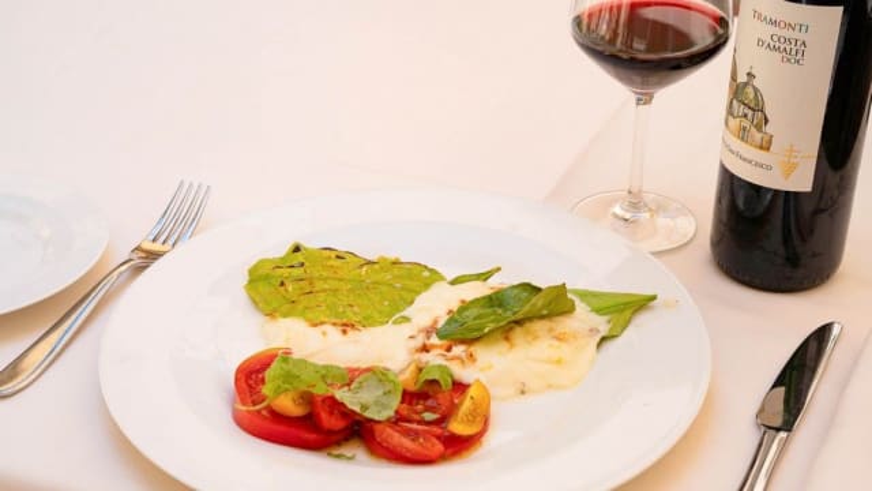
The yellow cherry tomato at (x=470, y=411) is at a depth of 92.4cm.
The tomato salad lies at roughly 90.5cm from the camera.
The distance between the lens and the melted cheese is 95.8cm.
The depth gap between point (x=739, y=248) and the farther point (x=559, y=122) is 21.0cm.
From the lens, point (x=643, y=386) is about 95.1cm away.
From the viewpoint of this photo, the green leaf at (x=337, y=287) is 103.9cm away.
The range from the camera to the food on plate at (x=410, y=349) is 96.8cm.
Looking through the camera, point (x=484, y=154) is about 123.9cm away.
